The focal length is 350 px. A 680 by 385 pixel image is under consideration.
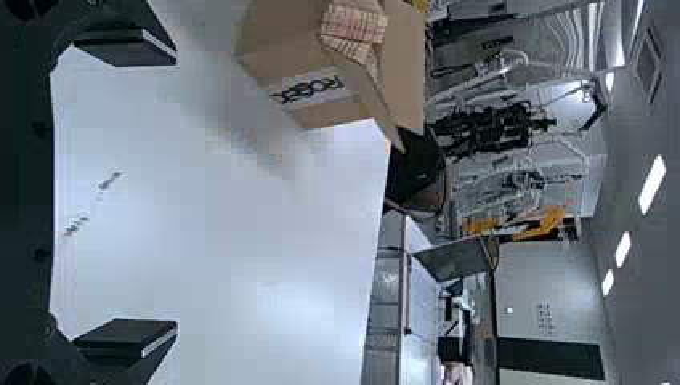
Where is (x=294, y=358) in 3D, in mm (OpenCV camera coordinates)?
(-58, 191, 395)

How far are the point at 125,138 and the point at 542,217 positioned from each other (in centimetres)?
628.5

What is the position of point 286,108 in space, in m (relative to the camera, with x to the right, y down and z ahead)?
(-0.072, -0.100, 0.422)

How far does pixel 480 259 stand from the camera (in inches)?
48.75

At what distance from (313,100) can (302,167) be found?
88mm

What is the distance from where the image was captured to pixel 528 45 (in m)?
4.86

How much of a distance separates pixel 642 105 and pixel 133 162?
20.426 feet

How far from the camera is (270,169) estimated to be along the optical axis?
388 millimetres

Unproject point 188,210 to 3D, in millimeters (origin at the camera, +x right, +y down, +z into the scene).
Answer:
(-129, 16, 286)

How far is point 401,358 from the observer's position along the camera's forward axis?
1.00 m

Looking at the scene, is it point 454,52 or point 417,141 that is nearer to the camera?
point 417,141

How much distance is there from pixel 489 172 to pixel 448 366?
155.07 inches

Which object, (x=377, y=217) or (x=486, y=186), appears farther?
(x=486, y=186)

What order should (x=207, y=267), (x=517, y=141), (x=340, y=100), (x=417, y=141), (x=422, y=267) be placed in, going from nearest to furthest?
(x=207, y=267)
(x=340, y=100)
(x=422, y=267)
(x=417, y=141)
(x=517, y=141)

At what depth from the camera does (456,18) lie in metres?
4.98

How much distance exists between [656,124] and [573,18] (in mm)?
1734

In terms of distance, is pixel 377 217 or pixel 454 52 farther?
pixel 454 52

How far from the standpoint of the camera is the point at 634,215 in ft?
18.12

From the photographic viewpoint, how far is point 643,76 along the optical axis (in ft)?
14.61

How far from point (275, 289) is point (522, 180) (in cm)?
408.6

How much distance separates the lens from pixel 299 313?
412mm

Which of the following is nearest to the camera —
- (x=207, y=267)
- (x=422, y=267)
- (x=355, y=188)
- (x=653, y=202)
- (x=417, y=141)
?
(x=207, y=267)

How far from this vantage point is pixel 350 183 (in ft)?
1.88
